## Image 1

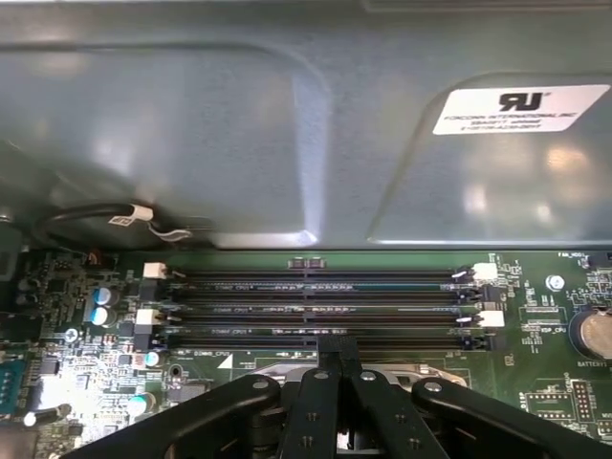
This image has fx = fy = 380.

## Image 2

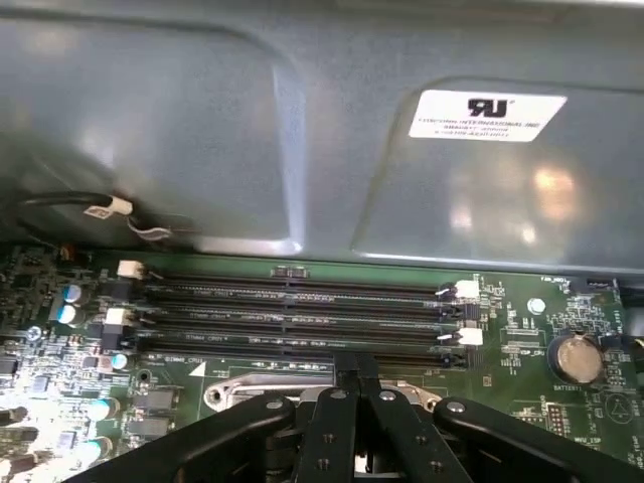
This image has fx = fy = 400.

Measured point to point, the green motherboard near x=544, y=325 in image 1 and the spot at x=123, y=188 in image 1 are nineteen centimetres apart.
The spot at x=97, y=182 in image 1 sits twelve centimetres from the camera.
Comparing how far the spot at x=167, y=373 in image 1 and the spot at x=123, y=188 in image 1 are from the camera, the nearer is the spot at x=123, y=188 in image 1.
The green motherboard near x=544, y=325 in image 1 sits seventeen centimetres from the camera.
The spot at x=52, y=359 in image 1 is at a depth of seventeen centimetres.
